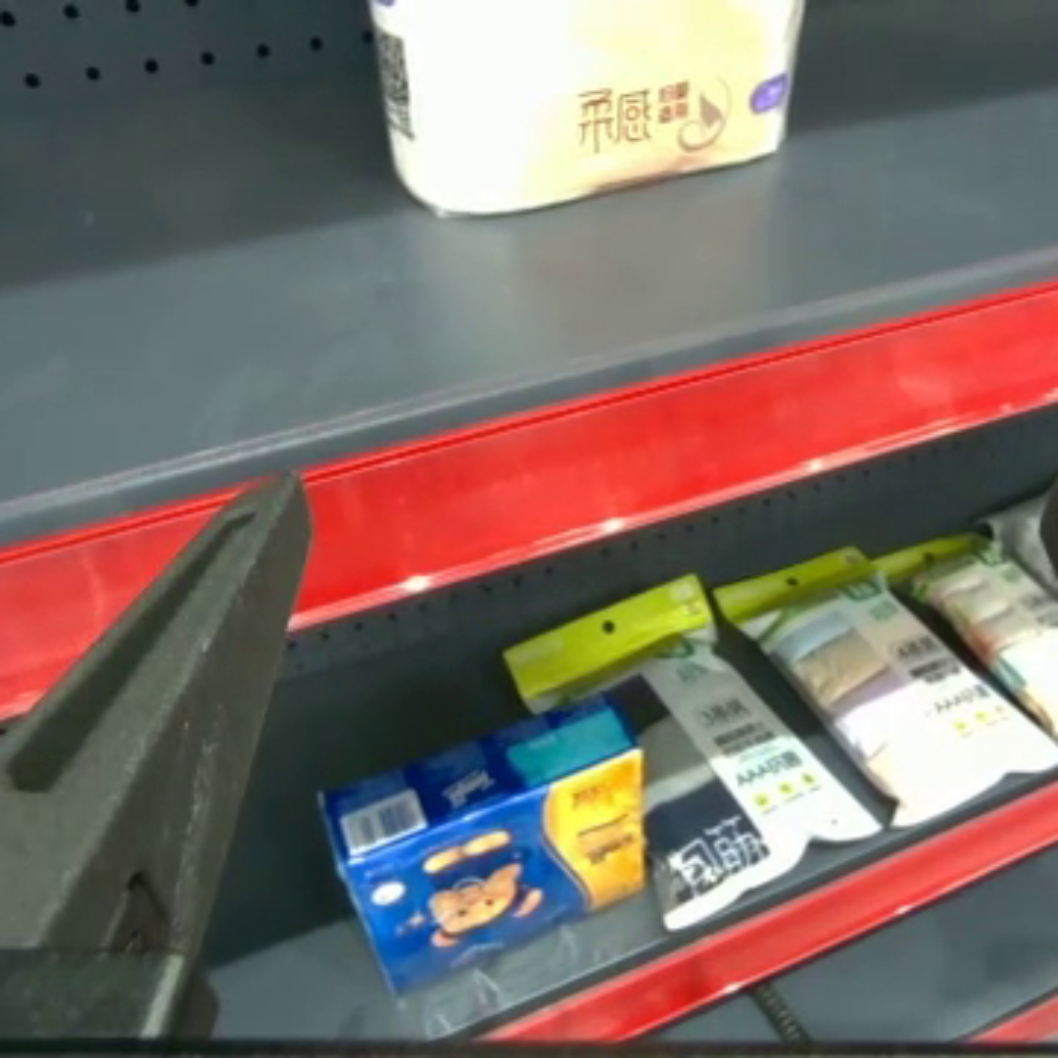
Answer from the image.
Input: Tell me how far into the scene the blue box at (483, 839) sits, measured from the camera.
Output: ~48.8 cm
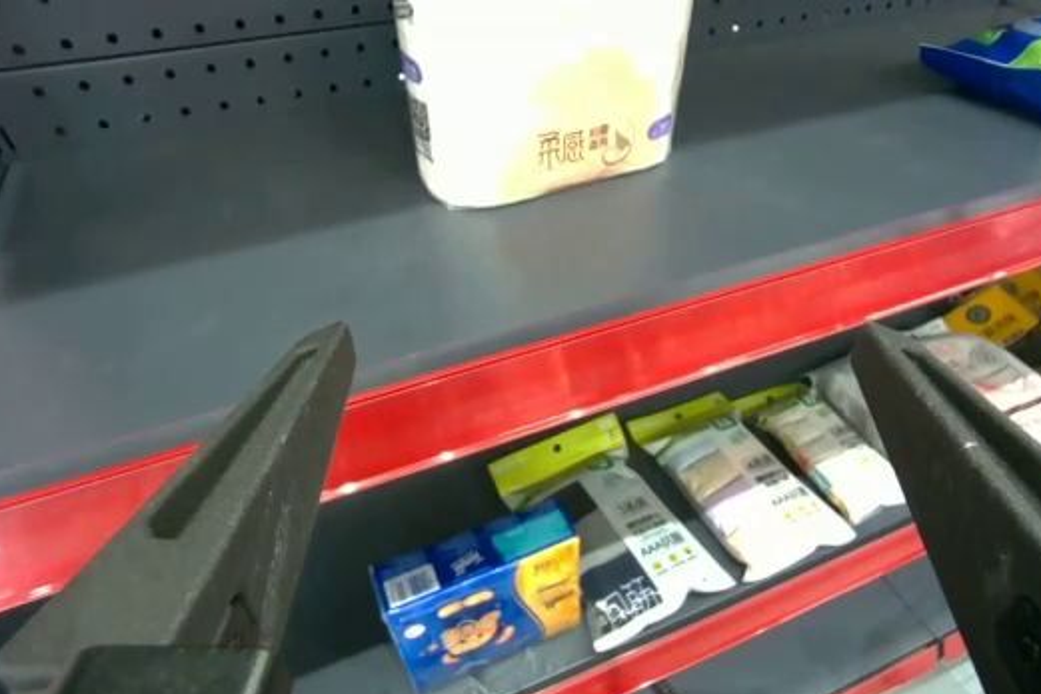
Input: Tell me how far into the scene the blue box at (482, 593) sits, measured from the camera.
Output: ~51.4 cm
